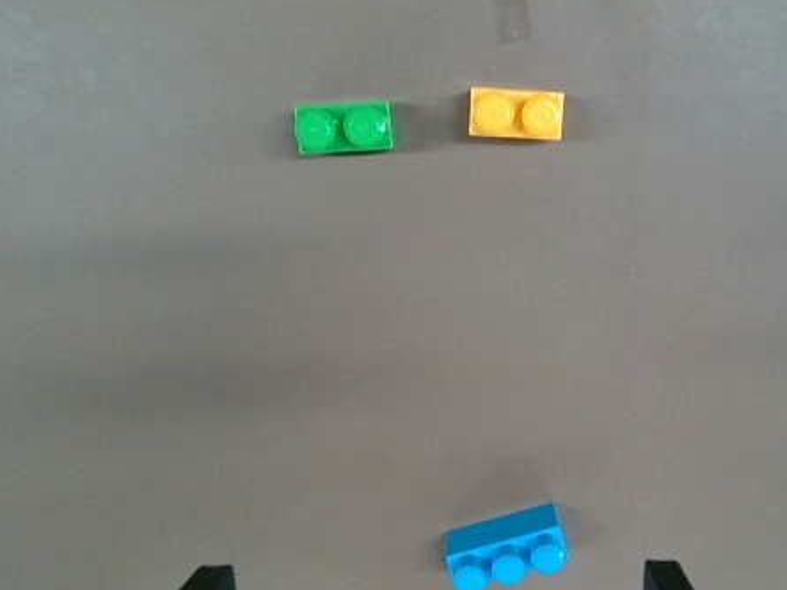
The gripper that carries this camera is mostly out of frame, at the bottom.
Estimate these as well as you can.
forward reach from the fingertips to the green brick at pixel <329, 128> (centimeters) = 29
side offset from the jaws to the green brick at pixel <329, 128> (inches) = 4 to the left
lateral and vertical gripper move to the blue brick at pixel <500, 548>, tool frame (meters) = 0.02 to the right, then 0.15 down
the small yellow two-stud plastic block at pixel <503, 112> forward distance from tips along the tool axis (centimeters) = 30
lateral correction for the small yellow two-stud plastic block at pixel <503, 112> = right
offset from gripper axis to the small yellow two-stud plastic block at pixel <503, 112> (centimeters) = 2 to the right, then 17 up
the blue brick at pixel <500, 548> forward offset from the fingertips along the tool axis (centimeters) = 36
